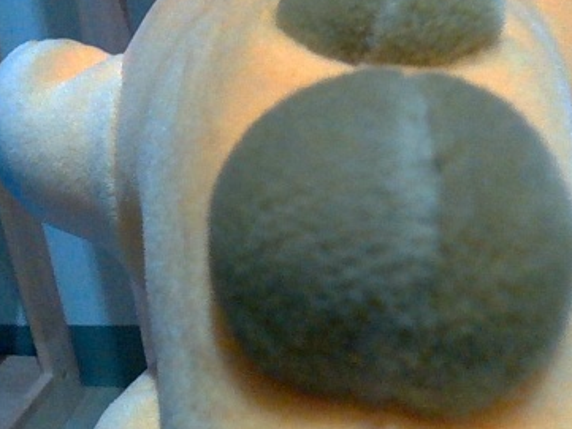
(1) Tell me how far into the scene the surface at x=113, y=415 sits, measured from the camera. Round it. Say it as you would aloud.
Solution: Twelve centimetres
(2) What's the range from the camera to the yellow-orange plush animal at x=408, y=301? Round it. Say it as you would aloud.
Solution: Five centimetres
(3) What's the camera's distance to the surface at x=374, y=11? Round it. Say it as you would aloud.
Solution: Six centimetres
